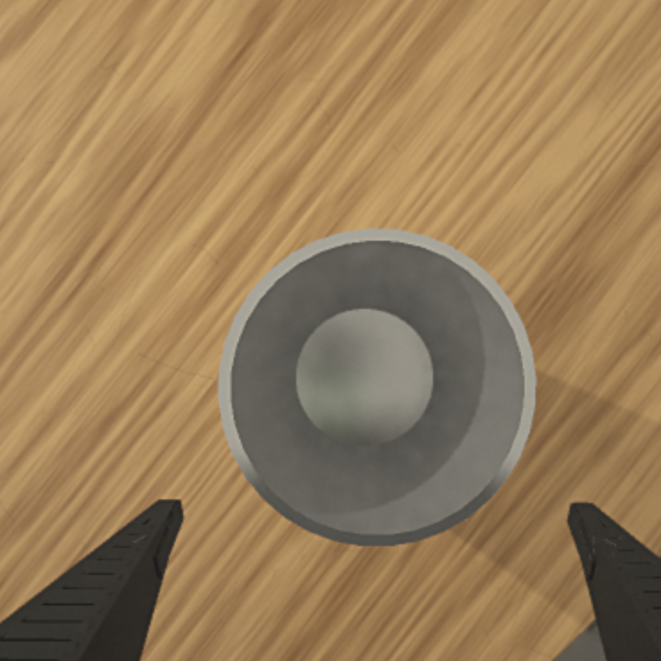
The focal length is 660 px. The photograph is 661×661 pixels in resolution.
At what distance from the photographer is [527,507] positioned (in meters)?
0.243

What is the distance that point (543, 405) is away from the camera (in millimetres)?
244

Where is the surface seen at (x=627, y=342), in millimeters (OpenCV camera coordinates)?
(115, 5, 245)

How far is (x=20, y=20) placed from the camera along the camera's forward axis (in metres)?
0.250

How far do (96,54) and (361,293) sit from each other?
0.429 ft

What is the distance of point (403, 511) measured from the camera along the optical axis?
0.177 m

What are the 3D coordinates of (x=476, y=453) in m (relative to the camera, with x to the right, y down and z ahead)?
(0.042, 0.035, 0.181)

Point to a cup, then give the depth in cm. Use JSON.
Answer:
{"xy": [376, 387], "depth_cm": 24.1}

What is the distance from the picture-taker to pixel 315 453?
0.213 meters

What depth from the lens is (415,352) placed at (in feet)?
0.791

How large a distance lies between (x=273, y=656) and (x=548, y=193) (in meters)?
0.203

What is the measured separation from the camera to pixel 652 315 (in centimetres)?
24.5

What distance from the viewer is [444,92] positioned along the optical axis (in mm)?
249
